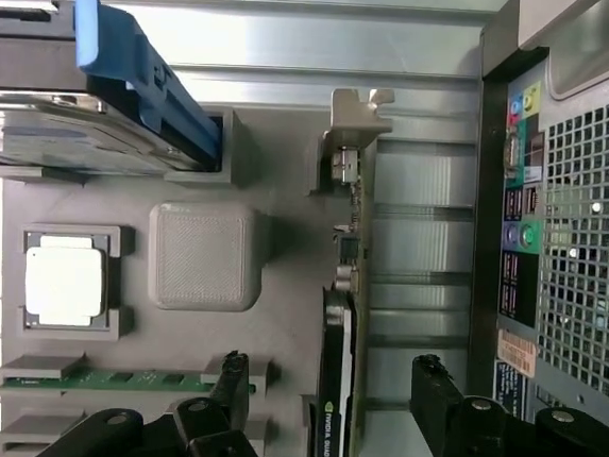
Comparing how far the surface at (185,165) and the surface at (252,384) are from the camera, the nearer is the surface at (185,165).
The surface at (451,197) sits 10 in from the camera.
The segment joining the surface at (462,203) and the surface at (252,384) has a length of 6 in.
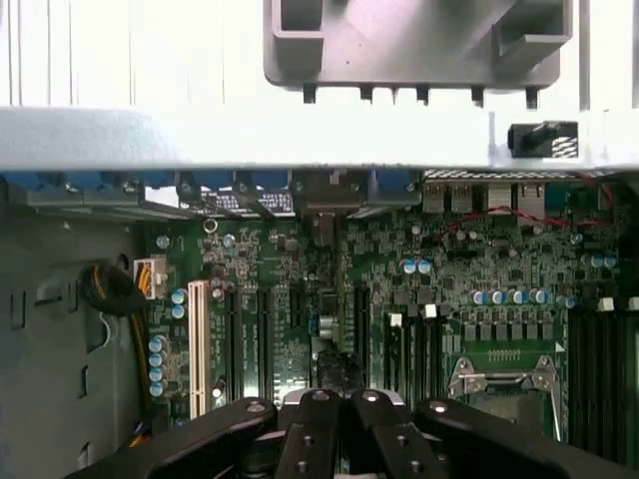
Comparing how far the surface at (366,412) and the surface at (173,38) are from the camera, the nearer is the surface at (366,412).
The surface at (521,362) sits 10 in from the camera.
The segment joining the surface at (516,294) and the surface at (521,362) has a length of 2 in.
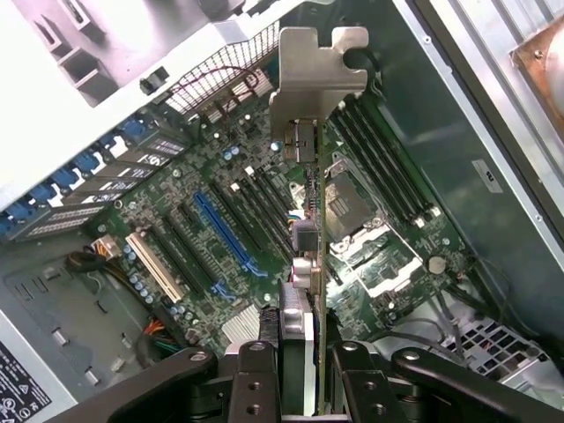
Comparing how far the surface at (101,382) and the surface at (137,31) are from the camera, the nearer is the surface at (101,382).
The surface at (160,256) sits 15 in from the camera.
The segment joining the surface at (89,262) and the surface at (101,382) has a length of 4 in.
